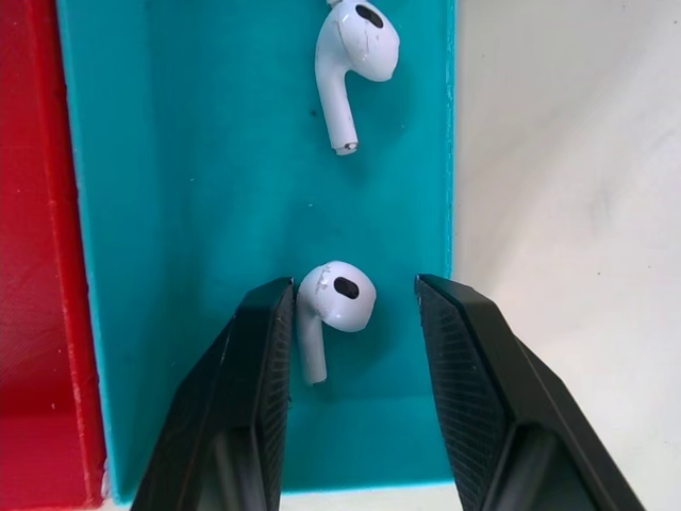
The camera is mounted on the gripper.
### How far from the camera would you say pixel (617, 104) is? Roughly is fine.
about 12 centimeters

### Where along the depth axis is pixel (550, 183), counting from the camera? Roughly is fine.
about 12 centimeters

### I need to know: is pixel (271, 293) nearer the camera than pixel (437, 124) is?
yes

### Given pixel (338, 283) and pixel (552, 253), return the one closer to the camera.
pixel (338, 283)

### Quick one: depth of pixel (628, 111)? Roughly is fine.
about 12 centimeters

